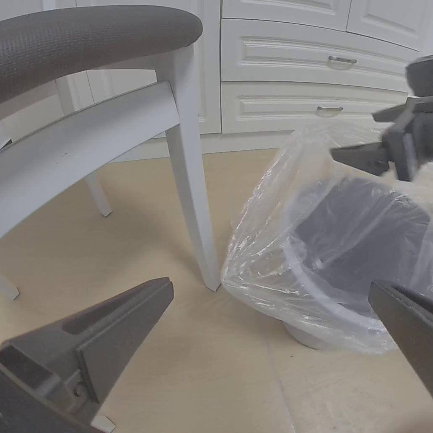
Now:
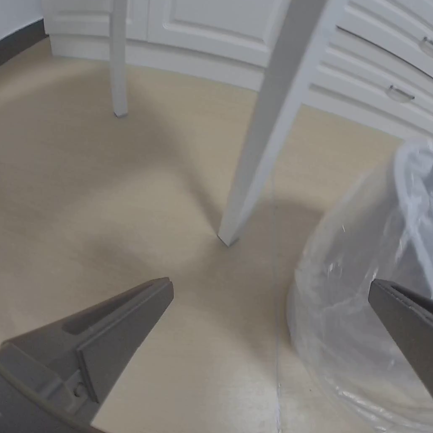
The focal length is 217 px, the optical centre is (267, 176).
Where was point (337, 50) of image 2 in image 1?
[260, 99]
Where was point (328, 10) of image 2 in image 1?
[190, 161]
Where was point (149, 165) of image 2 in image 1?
[141, 249]
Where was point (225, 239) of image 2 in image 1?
[211, 286]
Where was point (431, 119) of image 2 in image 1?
[367, 117]
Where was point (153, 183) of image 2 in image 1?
[149, 261]
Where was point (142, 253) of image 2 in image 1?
hidden
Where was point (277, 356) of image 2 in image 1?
[272, 358]
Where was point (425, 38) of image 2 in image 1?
[330, 58]
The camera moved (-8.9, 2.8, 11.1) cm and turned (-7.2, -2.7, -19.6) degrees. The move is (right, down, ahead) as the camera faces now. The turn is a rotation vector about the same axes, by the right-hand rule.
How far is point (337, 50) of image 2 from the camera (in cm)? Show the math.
Same point in image 1: (260, 99)
Lens distortion: too large to triangulate
Depth by eye ≈ 54.3 cm
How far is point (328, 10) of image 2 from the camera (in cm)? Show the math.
Same point in image 1: (190, 161)
Lens distortion: too large to triangulate
Depth by eye ≈ 10.1 cm
